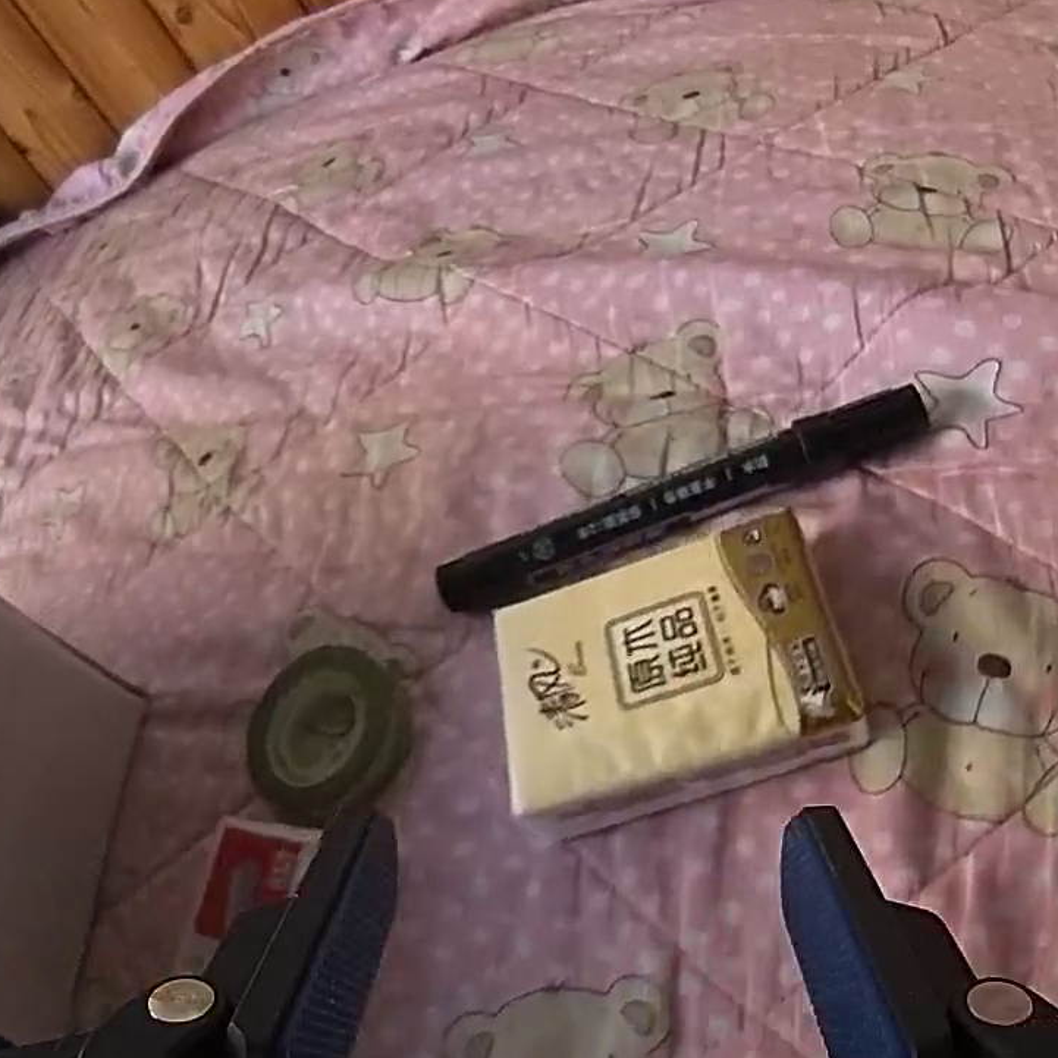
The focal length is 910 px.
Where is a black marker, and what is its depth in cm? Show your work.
Location: (571, 549)
Endpoints: (441, 599), (926, 404)
Apparent span = √((926 − 441)² + (599 − 404)²) = 523 px
True span ≈ 13.5 cm
Depth = focal length × true span ÷ apparent span = 910 × 13.5 ÷ 523 = 23.5 cm
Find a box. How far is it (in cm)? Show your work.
Location: (684, 674)
Endpoints: (506, 731), (833, 622)
Apparent span = √((833 − 506)² + (731 − 622)²) = 345 px
True span ≈ 7.2 cm
Depth = focal length × true span ÷ apparent span = 910 × 7.2 ÷ 345 = 19.0 cm
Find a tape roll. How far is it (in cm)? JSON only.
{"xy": [335, 721], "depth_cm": 23.1}
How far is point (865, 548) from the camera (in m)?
0.21
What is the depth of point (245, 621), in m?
0.27
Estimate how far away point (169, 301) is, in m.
0.39
